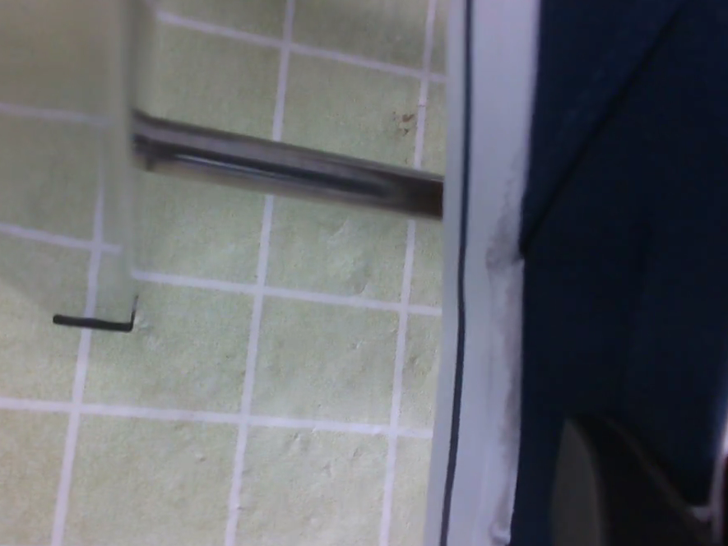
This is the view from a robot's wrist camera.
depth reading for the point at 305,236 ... 23.9 cm
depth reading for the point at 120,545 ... 21.0 cm
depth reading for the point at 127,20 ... 23.0 cm
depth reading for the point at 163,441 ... 21.8 cm
